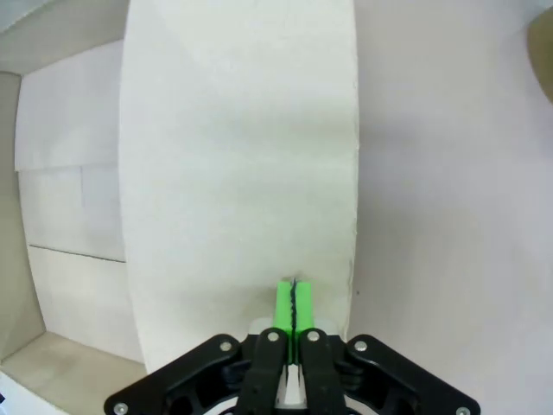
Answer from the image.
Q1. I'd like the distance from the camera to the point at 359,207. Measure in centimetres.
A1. Approximately 23.8 centimetres.

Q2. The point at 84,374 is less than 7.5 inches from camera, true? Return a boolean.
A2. False

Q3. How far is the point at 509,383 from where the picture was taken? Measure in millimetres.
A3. Roughly 241 millimetres from the viewpoint.

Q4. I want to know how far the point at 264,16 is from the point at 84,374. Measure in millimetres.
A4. Approximately 367 millimetres.

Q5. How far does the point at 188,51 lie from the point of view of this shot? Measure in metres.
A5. Depth: 0.133 metres.

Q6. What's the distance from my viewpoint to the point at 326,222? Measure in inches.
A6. Somewhere near 5.6 inches.

